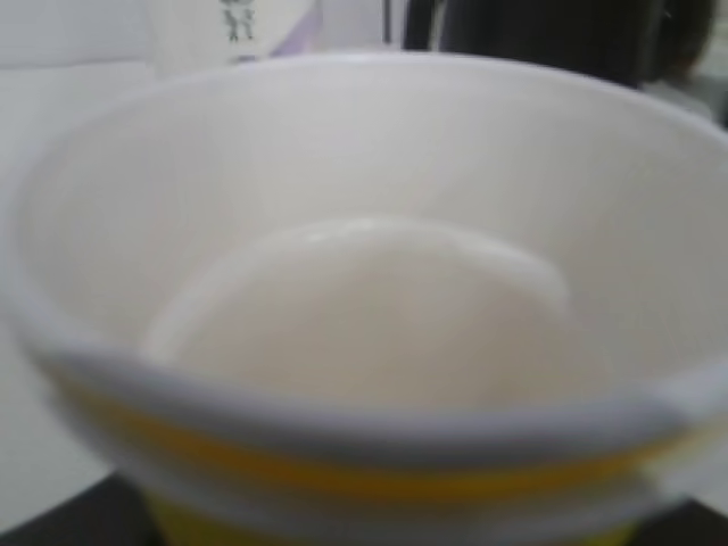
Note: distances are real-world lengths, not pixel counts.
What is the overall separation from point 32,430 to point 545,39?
19.9 centimetres

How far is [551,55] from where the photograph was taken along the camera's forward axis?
0.674 ft

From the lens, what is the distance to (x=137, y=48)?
352 millimetres

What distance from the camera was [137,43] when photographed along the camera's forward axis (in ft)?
1.15

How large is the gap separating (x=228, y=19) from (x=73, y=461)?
125mm

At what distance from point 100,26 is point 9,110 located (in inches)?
3.30

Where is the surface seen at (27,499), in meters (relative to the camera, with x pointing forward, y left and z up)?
(0.119, 0.071, -0.052)

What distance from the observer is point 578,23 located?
19.9cm

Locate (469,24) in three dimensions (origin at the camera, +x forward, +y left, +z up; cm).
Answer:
(20.7, -3.9, 8.5)

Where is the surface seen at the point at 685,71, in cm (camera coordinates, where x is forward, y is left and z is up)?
(30.0, -17.1, 9.7)

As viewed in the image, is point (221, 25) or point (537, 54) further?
point (537, 54)

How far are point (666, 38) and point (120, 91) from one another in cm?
28.8

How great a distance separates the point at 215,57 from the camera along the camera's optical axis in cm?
17.2

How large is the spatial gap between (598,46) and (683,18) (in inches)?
4.39

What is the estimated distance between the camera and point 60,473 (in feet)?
0.41

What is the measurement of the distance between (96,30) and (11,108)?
0.08m

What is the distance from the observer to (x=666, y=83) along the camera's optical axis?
0.30m

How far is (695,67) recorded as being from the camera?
0.31m

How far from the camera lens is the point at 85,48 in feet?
1.14
